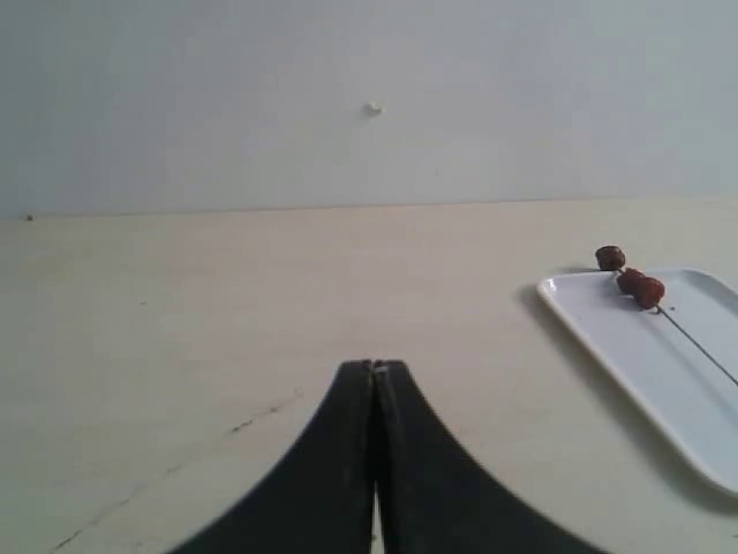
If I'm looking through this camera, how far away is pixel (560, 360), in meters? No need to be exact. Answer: Around 0.46 meters
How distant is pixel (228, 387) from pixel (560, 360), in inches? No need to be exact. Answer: Around 10 inches
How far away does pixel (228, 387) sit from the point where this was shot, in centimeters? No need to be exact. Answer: Around 42 centimeters
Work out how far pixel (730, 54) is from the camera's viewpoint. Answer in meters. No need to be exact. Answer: Around 0.72 meters
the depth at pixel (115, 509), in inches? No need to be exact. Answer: Around 13 inches
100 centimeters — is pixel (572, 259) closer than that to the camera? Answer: Yes
